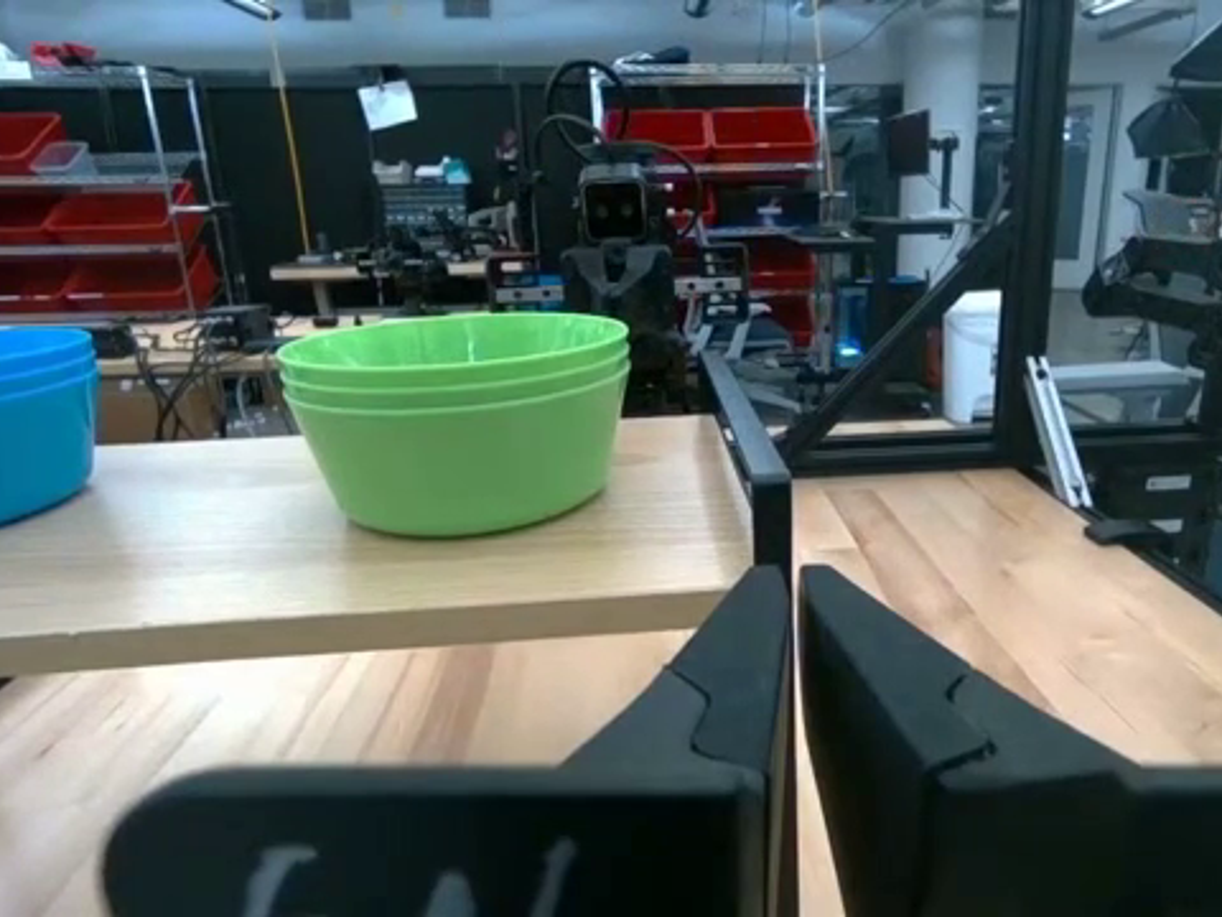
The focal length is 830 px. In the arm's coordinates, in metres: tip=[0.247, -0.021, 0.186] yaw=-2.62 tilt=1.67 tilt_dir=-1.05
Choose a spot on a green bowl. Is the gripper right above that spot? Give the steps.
Green bowl: pixel (444, 472)
Spot straight below the gripper: below the image
Gap right in the image: about -0.094 m
Gap up in the image: about 0.139 m
Image right, in the arm's axes = (cos(yaw), sin(yaw)) = (cos(-2.62), sin(-2.62)) = (-0.867, -0.498)
Image up, in the arm's axes = (-sin(yaw), cos(yaw)) = (0.498, -0.867)
Move = gap right * image right + gap up * image up = -0.094 * (-0.867, -0.498) + 0.139 * (0.498, -0.867) = (0.151, -0.074) m
New position = tip + move = (0.247, -0.021) + (0.151, -0.074) = (0.398, -0.095) m
Distance to move = sqrt(0.151^2 + (-0.074)^2) = 0.168 m
Lined up (within 0.02 m)? 0.168 >= 0.02, so no
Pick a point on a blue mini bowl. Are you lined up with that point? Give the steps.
Blue mini bowl: pixel (42, 378)
Spot straight below the gripper: below the image
Gap right in the image: about -0.248 m
Gap up in the image: about 0.183 m
Image right, in the arm's axes = (cos(yaw), sin(yaw)) = (cos(-2.62), sin(-2.62)) = (-0.867, -0.498)
Image up, in the arm's axes = (-sin(yaw), cos(yaw)) = (0.498, -0.867)
Move = gap right * image right + gap up * image up = -0.248 * (-0.867, -0.498) + 0.183 * (0.498, -0.867) = (0.306, -0.035) m
New position = tip + move = (0.247, -0.021) + (0.306, -0.035) = (0.553, -0.056) m
Distance to move = sqrt(0.306^2 + (-0.035)^2) = 0.308 m
Lined up (within 0.02 m)? 0.308 >= 0.02, so no
